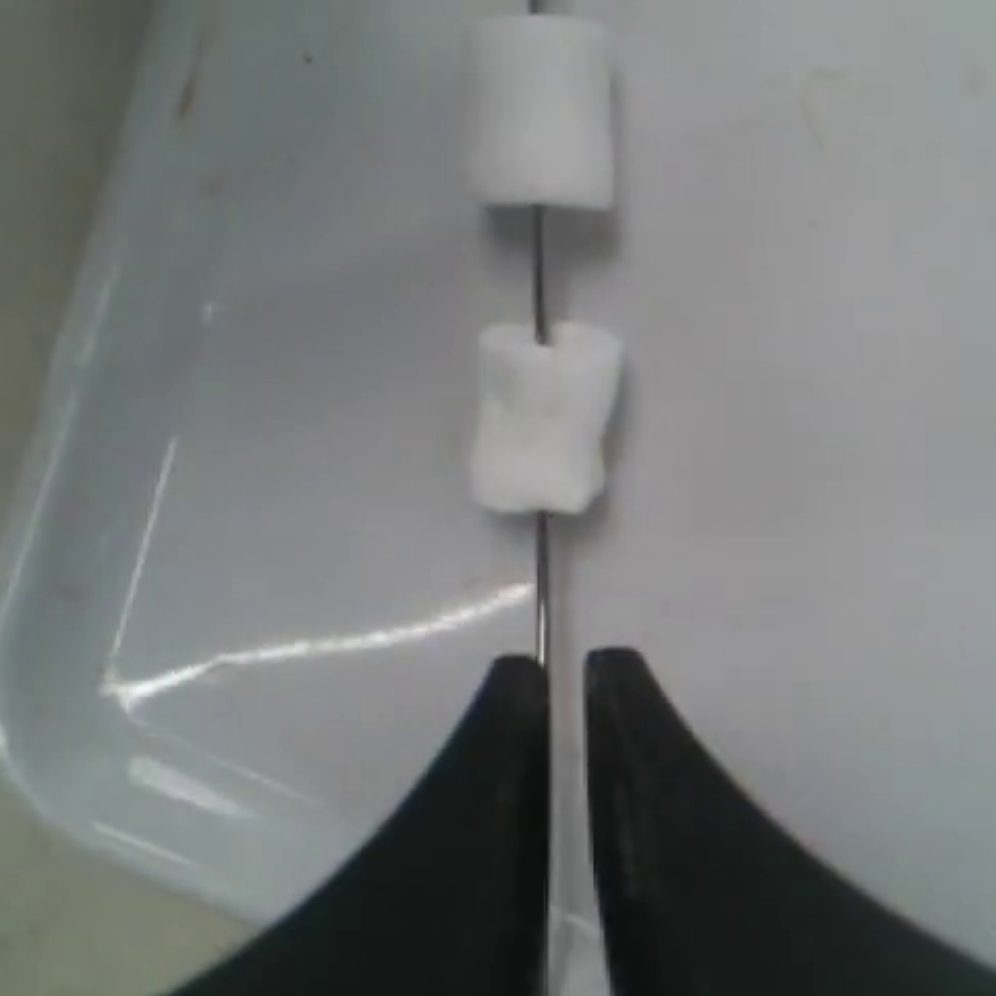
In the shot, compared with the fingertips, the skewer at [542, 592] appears higher.
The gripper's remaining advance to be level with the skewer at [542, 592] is 1.9 in.
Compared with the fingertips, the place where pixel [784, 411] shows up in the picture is higher.
